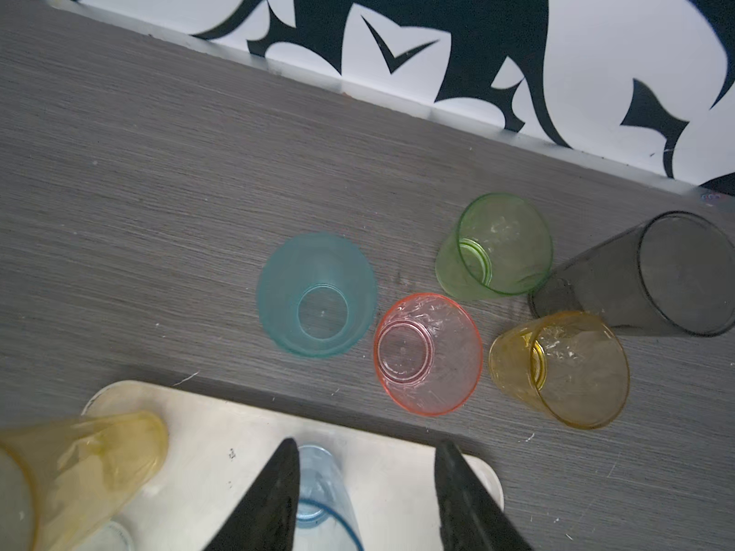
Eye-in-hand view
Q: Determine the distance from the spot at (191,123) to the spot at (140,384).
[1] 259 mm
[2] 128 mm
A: [1] 259 mm
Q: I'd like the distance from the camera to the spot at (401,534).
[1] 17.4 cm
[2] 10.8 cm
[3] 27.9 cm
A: [3] 27.9 cm
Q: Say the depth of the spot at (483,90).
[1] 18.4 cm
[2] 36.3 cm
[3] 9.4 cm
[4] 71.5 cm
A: [2] 36.3 cm
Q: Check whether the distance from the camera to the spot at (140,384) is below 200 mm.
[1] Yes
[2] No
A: [2] No
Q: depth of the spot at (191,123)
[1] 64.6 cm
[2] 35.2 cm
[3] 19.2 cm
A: [2] 35.2 cm
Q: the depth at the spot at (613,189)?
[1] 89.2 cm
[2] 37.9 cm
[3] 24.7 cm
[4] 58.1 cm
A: [2] 37.9 cm
